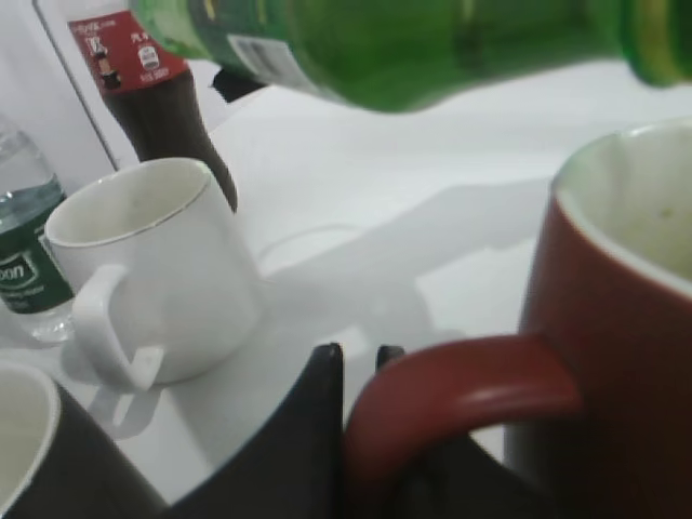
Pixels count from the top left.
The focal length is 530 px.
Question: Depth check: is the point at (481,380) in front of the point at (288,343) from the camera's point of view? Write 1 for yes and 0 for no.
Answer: 1

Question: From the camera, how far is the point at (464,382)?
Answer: Estimated at 6.7 cm.

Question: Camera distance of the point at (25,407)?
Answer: Around 16.4 cm.

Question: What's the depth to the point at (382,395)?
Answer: Around 7.1 cm.

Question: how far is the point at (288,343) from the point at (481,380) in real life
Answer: Best guess: 21.3 cm.

